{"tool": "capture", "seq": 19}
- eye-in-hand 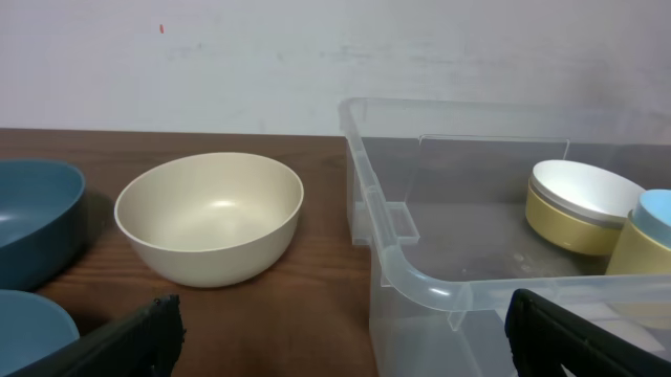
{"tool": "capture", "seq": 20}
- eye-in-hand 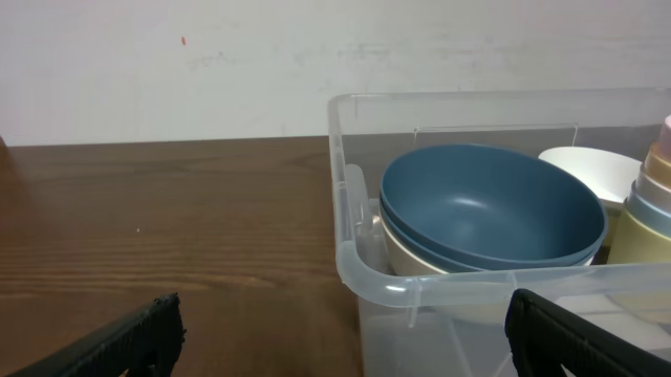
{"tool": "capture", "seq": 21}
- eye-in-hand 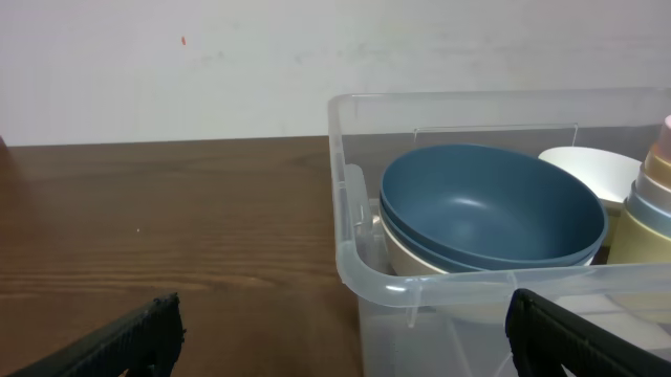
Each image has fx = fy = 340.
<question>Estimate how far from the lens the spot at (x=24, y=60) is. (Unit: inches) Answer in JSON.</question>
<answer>{"estimate_in": 20.8}</answer>
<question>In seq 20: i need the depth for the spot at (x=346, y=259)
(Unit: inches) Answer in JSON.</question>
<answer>{"estimate_in": 6.4}</answer>
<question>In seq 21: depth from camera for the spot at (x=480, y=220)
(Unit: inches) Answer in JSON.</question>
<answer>{"estimate_in": 13.1}</answer>
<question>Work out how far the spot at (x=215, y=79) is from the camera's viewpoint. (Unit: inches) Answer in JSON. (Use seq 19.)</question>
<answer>{"estimate_in": 21.4}</answer>
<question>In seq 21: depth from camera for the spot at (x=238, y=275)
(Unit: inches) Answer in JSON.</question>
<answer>{"estimate_in": 13.0}</answer>
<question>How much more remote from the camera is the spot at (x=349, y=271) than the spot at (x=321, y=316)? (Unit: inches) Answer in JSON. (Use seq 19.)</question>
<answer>{"estimate_in": 1.9}</answer>
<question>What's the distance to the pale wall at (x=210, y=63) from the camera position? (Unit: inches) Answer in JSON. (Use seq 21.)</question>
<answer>{"estimate_in": 21.2}</answer>
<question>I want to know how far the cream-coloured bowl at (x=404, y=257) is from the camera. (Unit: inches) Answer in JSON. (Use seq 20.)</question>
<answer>{"estimate_in": 10.0}</answer>
